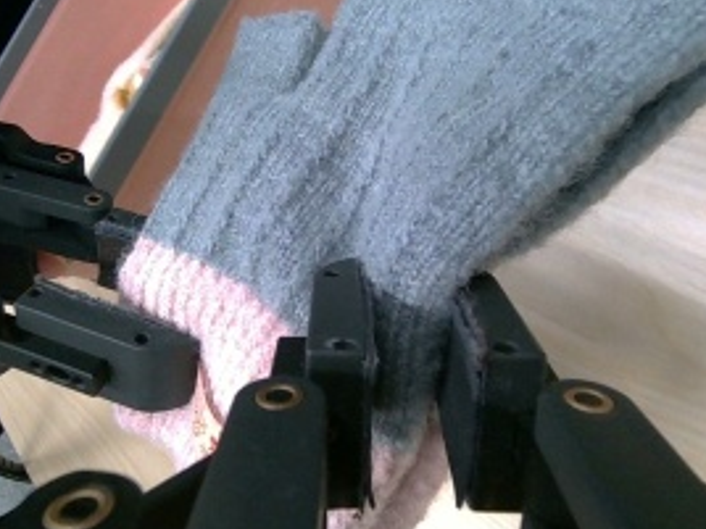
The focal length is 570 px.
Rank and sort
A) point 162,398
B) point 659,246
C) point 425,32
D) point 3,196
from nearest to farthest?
1. point 425,32
2. point 162,398
3. point 3,196
4. point 659,246

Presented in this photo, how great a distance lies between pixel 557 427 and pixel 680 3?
0.197 feet

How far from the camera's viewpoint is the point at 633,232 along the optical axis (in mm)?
205

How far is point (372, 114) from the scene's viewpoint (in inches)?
4.55

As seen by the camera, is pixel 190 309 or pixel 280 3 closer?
pixel 190 309

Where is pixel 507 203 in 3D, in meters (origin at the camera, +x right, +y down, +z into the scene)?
(0.023, -0.009, 0.088)

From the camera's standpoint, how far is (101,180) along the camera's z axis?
0.250 metres

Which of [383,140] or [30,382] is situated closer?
[383,140]

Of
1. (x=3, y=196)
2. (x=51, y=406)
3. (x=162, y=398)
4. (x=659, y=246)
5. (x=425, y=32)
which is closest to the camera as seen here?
(x=425, y=32)

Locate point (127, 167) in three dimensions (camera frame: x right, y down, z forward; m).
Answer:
(-0.103, -0.044, 0.258)

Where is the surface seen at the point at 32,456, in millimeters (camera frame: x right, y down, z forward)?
(-204, 123, 359)

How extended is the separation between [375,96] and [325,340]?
0.061 m

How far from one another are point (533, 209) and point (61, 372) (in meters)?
0.110

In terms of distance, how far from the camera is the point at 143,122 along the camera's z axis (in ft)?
0.837

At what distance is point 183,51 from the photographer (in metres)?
0.257

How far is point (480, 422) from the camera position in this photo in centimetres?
7.4

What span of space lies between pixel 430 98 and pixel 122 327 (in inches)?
3.32

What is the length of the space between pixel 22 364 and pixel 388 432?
0.090 meters

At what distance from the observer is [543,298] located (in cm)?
21.5

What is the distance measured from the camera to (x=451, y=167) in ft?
0.305

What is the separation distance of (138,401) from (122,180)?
0.152m

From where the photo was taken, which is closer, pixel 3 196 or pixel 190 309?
pixel 190 309

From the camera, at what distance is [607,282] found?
204 millimetres
